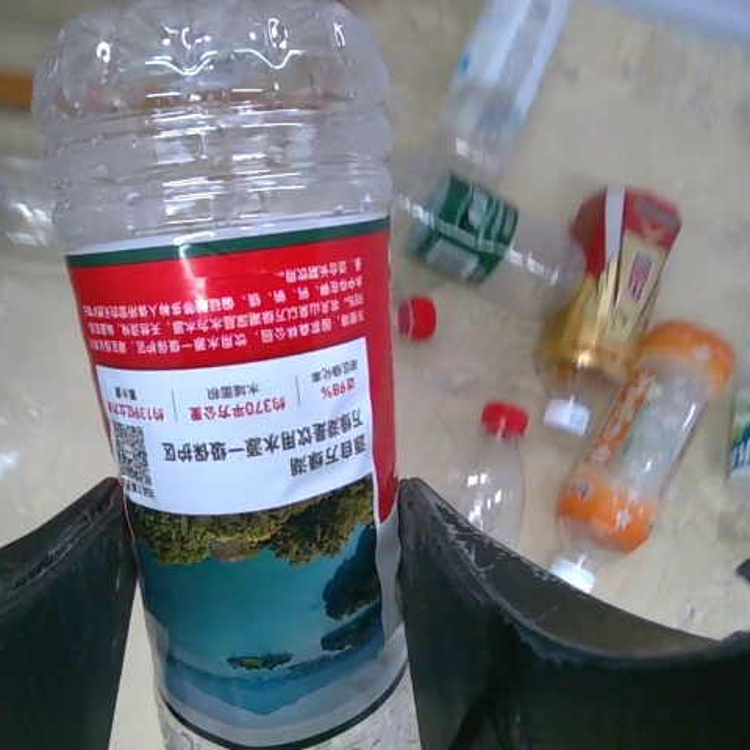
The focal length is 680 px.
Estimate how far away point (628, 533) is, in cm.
45.9
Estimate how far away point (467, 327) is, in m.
0.516
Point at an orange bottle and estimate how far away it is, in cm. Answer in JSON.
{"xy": [619, 480], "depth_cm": 46.7}
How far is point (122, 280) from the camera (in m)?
0.102
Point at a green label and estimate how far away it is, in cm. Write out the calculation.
Location: (463, 230)
Edges: (422, 210), (505, 251)
Span in pixels = √((505 - 422)² + (251 - 210)²) = 93 px
Physical span ≈ 6.4 cm
Distance = focal length · physical span / span in pixels = 680 · 6.4 / 93 = 46.8 cm
